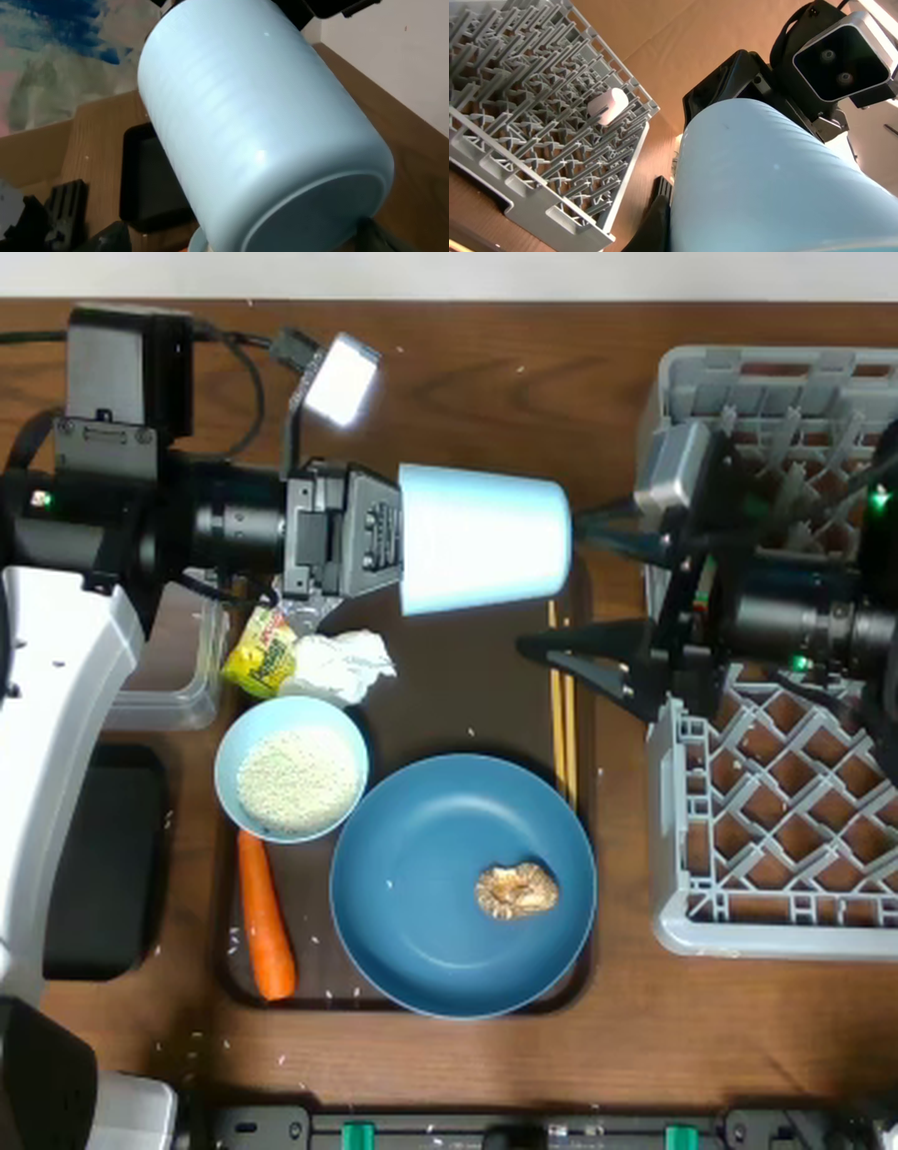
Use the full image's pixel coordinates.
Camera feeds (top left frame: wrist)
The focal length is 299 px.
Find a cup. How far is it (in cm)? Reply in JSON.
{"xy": [258, 130], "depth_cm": 7.3}
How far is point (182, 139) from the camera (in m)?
0.086
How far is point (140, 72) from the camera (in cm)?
11.2
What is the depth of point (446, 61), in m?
0.560
